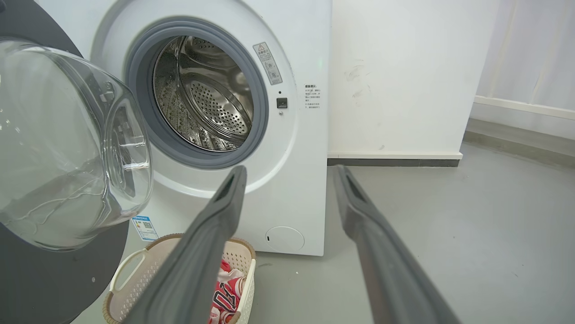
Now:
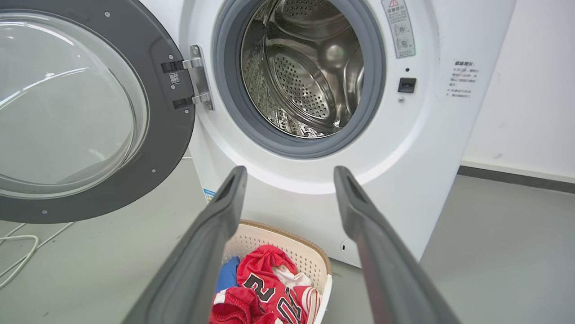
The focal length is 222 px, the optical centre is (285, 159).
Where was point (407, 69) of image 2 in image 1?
[279, 92]
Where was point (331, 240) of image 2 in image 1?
[256, 234]
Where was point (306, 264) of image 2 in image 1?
[237, 260]
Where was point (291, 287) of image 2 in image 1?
[225, 282]
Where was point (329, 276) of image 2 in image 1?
[252, 263]
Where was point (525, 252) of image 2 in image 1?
[407, 215]
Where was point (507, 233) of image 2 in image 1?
[394, 204]
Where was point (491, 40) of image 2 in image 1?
[322, 71]
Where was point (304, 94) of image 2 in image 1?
[223, 115]
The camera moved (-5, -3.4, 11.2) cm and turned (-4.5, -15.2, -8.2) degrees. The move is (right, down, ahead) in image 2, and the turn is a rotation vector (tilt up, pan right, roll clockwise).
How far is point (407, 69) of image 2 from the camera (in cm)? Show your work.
Same point in image 1: (279, 92)
Lens distortion: small
Corrected for the turn = (279, 92) rotated by (4.5, 15.2, 8.2) degrees = (351, 74)
Parallax in x = 351 − 407 = -56 px
Pixels from centre = 351 − 285 = 66 px
Depth = (focal length × move right − pixels from centre × move ahead) ÷ parallax = (222 × (-5) − 66 × 11.2) ÷ (-56) = (-1110 − 739.2) ÷ (-56) = -1849.2 ÷ (-56) = 33.0 cm
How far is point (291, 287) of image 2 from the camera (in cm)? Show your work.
Same point in image 1: (225, 282)
Lens distortion: small
Corrected for the turn = (225, 282) rotated by (4.5, 15.2, 8.2) degrees = (272, 251)
Parallax in y = 251 − 287 = -36 px
Pixels from centre = 251 − 159 = 92 px
Depth = (focal length × move down − pixels from centre × move ahead) ÷ parallax = (222 × (-3.4) − 92 × 11.2) ÷ (-36) = (-754.8 − 1030.4) ÷ (-36) = -1785.2 ÷ (-36) = 49.6 cm
